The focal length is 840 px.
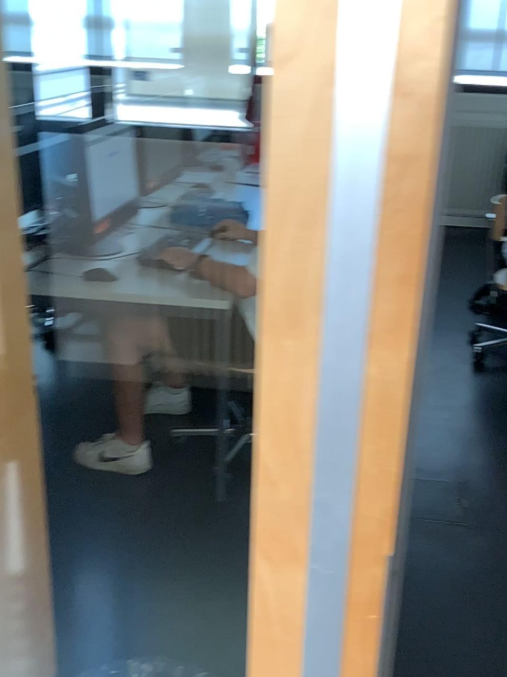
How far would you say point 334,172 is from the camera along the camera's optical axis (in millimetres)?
638

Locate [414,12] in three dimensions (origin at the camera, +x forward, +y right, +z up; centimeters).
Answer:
(59, 11, 22)

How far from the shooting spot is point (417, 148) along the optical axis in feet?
2.03

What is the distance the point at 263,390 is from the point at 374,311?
0.11 meters

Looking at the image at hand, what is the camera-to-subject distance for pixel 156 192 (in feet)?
13.6

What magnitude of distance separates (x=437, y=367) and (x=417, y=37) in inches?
145

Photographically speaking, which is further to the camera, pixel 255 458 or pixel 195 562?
pixel 195 562

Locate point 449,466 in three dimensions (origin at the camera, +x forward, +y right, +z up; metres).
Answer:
(3.15, 0.74, -0.48)

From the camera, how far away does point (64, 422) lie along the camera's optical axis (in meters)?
2.82

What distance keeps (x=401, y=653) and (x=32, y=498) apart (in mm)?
1191

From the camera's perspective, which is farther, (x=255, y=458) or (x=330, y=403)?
(x=255, y=458)

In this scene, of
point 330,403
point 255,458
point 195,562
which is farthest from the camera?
point 195,562

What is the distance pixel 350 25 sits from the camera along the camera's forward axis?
0.59 meters

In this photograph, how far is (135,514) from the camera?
2.80 metres

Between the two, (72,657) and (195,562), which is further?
(195,562)

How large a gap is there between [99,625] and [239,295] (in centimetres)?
108

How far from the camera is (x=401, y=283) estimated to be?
65 cm

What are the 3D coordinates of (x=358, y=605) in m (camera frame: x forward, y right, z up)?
(0.77, 0.10, -0.25)

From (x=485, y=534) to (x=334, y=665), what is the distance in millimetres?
2082

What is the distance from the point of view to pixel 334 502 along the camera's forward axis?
72 cm

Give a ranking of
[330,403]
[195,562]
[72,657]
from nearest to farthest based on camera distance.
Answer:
1. [330,403]
2. [72,657]
3. [195,562]

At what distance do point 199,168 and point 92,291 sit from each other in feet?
5.93

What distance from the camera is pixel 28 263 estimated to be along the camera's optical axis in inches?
116
